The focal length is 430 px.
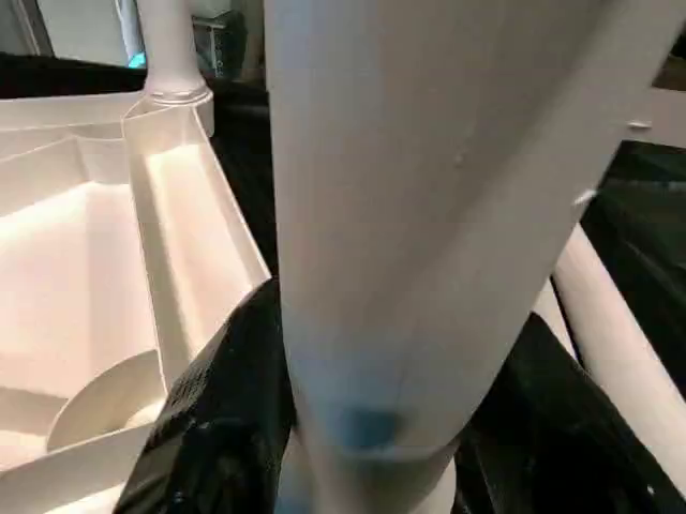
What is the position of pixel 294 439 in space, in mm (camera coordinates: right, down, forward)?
(-10, 38, 89)

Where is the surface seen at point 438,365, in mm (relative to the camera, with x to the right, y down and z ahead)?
(14, 16, 62)

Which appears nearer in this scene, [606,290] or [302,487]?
[302,487]

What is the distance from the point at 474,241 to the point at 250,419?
41 millimetres

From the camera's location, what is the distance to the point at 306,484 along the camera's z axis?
9.4cm

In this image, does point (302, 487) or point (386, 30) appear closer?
point (386, 30)

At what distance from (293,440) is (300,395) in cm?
1.8

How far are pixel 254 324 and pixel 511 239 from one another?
5.0cm

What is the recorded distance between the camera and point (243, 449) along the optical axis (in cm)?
6.3

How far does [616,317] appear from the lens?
0.642 feet

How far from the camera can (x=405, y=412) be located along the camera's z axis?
2.78 inches

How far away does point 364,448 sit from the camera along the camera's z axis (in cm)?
7.8

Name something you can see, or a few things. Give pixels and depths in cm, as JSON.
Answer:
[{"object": "white tube", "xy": [627, 322], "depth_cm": 19.2}]

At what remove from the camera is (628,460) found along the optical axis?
57 mm

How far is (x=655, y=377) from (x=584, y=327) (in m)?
0.037

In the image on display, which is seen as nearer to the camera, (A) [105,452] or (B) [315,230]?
(B) [315,230]

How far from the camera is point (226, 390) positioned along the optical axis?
6.5cm

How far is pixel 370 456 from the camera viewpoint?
80 millimetres
